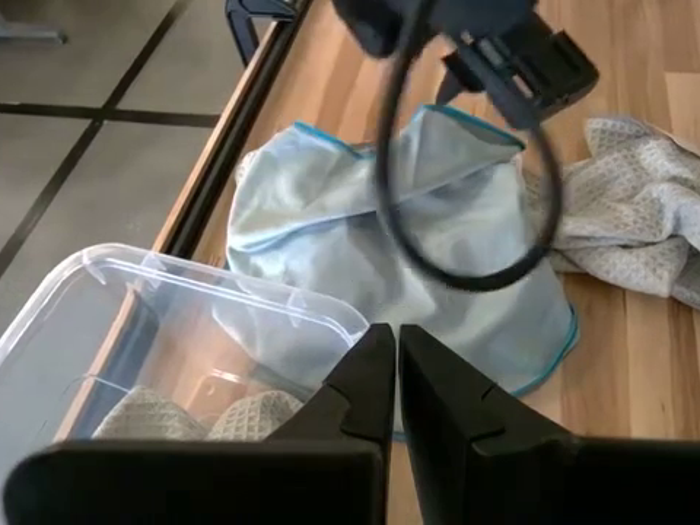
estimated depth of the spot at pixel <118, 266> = 25.3 centimeters
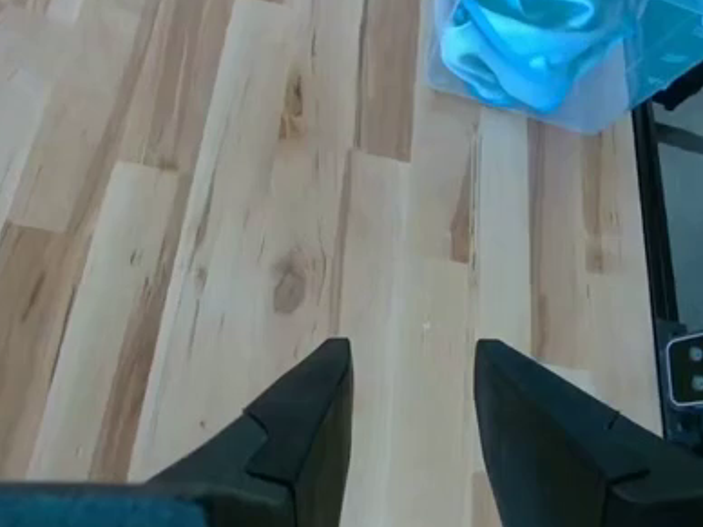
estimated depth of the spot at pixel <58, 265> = 31.0 centimeters
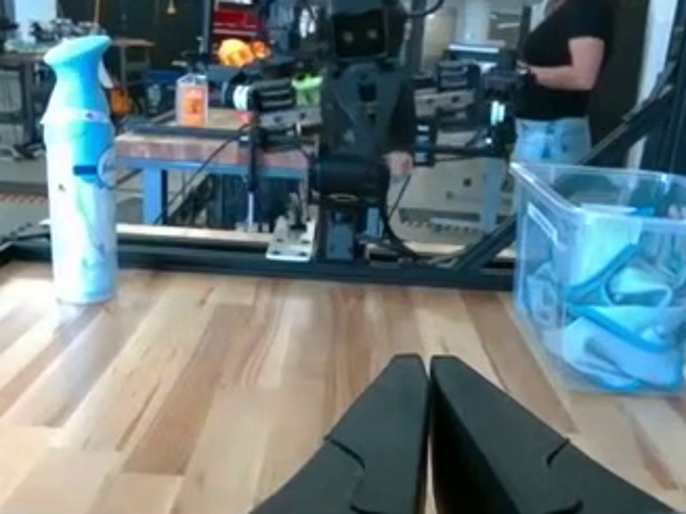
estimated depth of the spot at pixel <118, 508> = 37.4 centimeters
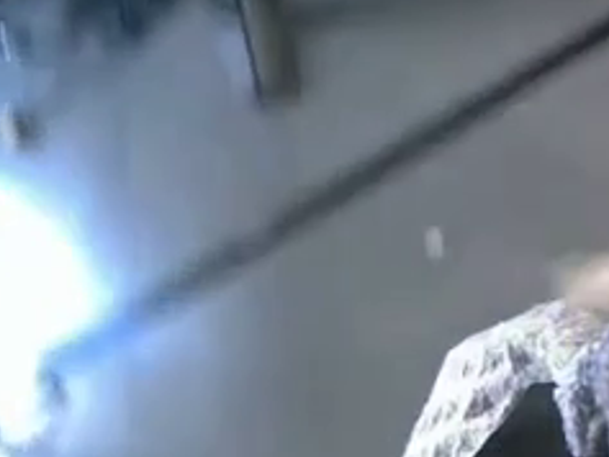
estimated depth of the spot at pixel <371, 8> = 228.9 centimeters
